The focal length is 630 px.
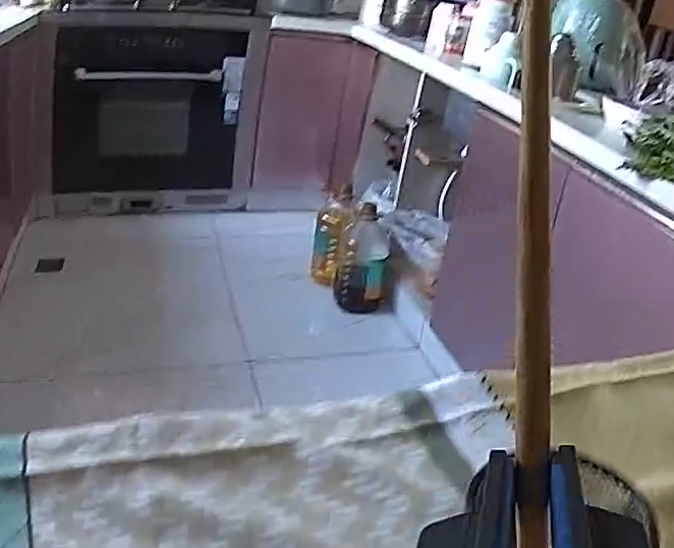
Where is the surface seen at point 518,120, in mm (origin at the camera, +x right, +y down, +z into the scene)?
(388, -343, 1317)

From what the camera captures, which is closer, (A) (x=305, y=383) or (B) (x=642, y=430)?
(B) (x=642, y=430)

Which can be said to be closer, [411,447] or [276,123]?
[411,447]

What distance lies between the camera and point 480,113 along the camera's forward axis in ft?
4.842

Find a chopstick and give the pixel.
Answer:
(535, 302)

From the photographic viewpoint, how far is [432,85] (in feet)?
5.901

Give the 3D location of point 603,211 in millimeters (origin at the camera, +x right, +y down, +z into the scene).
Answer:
(464, -115, 1032)

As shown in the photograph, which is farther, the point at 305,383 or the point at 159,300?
the point at 159,300

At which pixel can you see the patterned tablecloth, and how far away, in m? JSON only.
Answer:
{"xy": [197, 546], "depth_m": 0.330}

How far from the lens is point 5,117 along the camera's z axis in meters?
1.864

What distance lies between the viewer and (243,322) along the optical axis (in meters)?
1.901

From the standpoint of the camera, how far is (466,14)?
1926mm

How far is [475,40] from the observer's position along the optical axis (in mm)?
1836

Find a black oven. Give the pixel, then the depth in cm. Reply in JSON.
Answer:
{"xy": [151, 98], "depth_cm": 227.7}

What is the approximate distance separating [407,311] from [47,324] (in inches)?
44.42

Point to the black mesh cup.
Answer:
(619, 487)

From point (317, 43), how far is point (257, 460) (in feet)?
7.200

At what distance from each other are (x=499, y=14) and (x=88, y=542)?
6.054 feet

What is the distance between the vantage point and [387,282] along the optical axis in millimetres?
2055

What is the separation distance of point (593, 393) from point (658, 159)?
62.7cm

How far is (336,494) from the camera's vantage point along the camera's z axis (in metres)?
0.378
